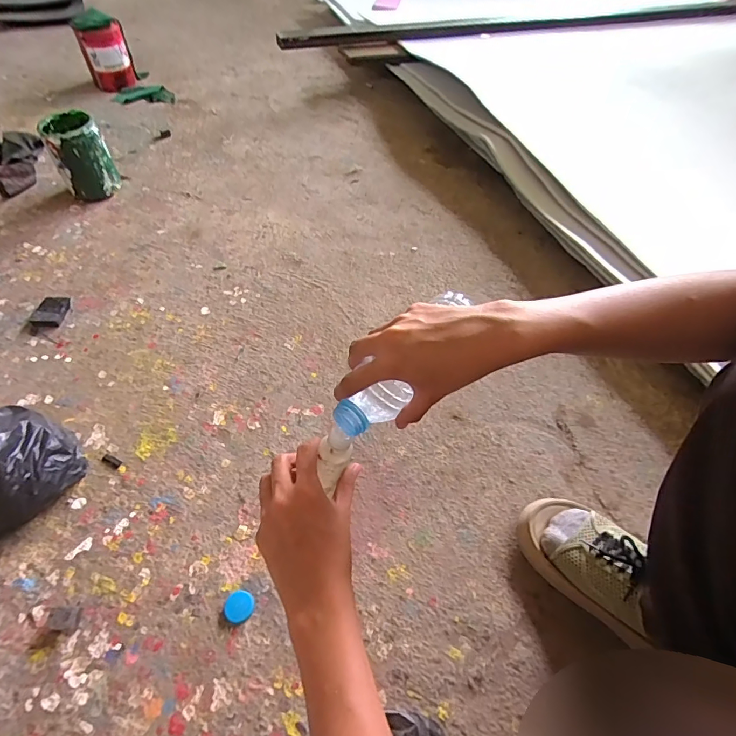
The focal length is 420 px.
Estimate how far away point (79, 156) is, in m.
0.816
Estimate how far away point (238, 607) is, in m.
0.465
